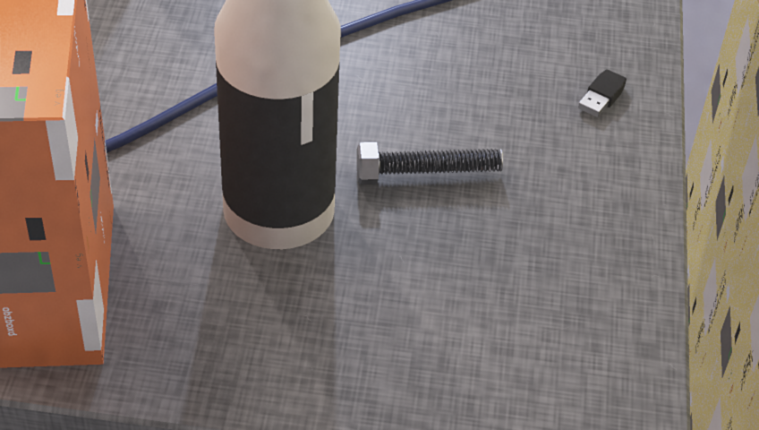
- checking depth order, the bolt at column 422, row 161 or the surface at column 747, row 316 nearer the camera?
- the bolt at column 422, row 161
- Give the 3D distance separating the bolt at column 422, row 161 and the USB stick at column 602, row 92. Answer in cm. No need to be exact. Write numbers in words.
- eleven centimetres
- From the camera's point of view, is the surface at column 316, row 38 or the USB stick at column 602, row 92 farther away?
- the USB stick at column 602, row 92
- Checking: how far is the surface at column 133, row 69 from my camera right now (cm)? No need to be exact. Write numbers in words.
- seventy-seven centimetres
